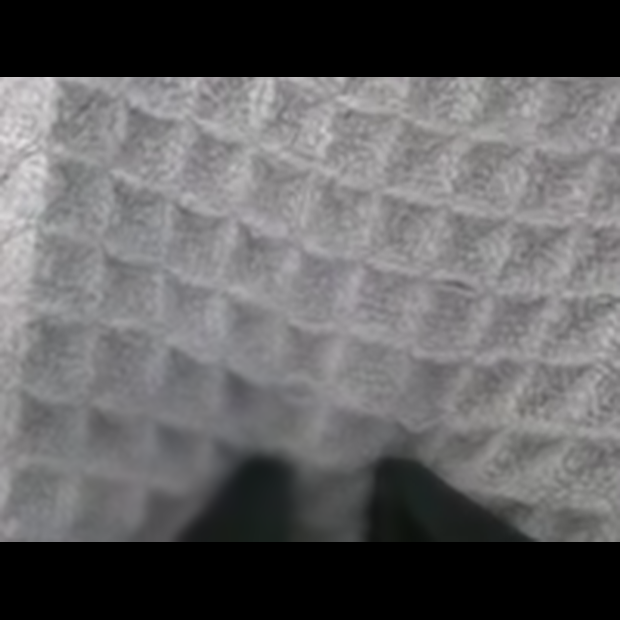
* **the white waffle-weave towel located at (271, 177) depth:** 100 millimeters
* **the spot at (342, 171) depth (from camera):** 101 millimeters
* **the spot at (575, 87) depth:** 102 millimeters
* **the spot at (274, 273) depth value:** 100 millimeters
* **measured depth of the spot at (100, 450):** 97 millimeters
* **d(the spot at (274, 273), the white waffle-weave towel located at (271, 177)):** 10 millimeters
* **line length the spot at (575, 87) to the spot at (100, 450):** 59 millimeters
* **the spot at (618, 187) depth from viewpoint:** 102 millimeters
